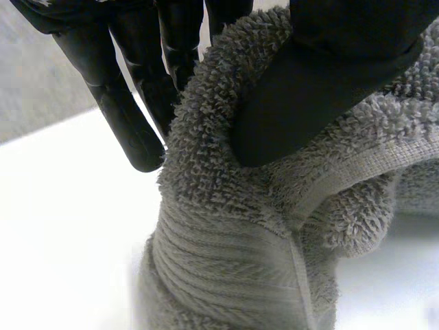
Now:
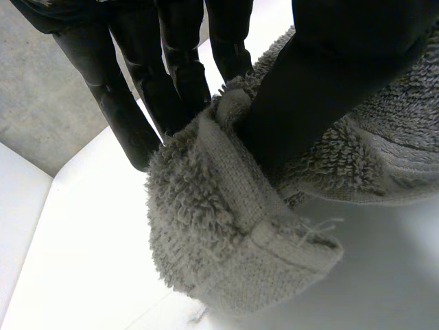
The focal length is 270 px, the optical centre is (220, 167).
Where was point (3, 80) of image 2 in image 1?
out of view
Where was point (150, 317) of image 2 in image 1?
out of view
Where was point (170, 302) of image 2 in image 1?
out of view
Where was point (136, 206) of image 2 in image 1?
out of view
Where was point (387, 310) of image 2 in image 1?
out of view
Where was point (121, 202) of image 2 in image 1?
out of view
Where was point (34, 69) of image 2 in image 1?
out of view
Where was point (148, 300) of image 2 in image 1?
out of view
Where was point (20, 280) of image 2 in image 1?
out of view
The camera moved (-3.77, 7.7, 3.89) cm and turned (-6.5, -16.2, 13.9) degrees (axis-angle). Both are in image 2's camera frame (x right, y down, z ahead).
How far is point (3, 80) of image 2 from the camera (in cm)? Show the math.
In image 1: out of view, so can't triangulate
Estimated depth ~ 54.1 cm
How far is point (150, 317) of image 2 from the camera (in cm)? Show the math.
In image 1: out of view, so can't triangulate
Estimated depth ~ 18.8 cm
